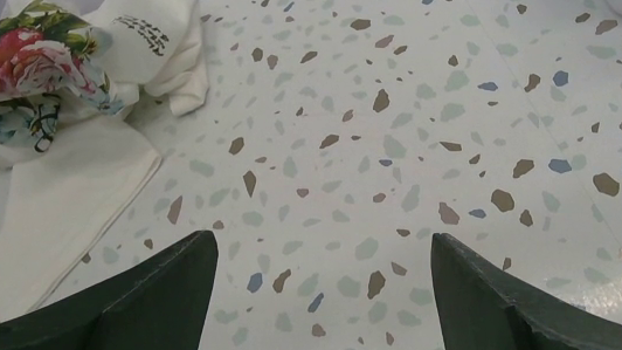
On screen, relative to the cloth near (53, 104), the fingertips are lower.
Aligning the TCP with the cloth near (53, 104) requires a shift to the left.
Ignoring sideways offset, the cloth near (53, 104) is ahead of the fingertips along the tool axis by 0.262 m.
